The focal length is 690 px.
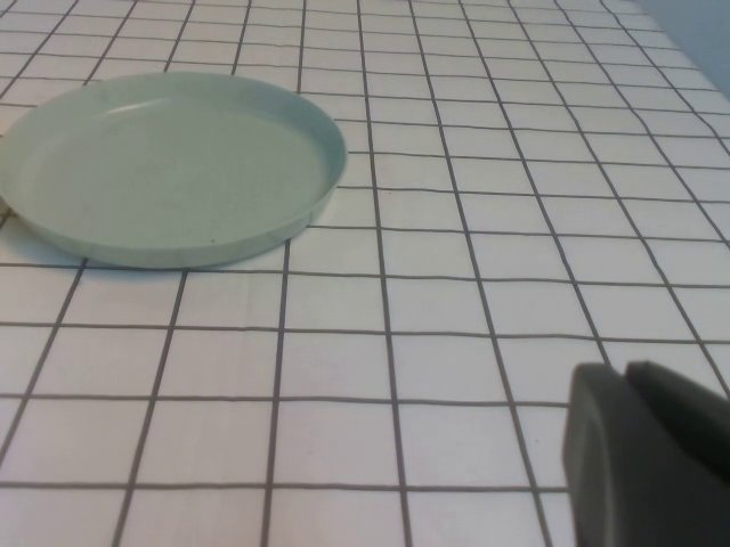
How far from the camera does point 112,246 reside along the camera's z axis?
33.6 cm

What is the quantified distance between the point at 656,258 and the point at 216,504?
0.896ft

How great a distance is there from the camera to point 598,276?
37.3 centimetres

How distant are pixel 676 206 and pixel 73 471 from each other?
36.6 cm

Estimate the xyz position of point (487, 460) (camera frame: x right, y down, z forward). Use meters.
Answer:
(0.050, 0.069, 0.276)

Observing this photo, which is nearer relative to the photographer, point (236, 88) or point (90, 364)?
point (90, 364)

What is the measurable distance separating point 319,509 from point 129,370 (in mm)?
106

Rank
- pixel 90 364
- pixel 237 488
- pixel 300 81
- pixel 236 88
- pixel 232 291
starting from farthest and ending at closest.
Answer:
1. pixel 300 81
2. pixel 236 88
3. pixel 232 291
4. pixel 90 364
5. pixel 237 488

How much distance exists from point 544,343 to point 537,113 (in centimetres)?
25.0

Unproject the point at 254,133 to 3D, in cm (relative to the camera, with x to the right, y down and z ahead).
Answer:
(-7.2, -10.3, 46.0)

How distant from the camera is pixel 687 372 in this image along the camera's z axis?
1.058ft

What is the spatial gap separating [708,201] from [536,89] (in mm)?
172

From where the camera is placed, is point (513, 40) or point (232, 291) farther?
point (513, 40)

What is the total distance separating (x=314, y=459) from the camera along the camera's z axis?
0.888 ft

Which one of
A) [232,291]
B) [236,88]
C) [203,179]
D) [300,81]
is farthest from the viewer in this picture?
[300,81]

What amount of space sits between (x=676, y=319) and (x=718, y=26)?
405 mm

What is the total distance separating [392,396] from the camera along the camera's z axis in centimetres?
29.8

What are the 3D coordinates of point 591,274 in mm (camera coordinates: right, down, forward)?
(123, -8, 373)

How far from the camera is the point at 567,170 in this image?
0.46m

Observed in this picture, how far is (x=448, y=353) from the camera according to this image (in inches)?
12.61

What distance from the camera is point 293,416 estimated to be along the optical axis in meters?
0.29

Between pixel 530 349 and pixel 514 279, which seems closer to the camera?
pixel 530 349

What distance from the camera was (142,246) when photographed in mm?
363
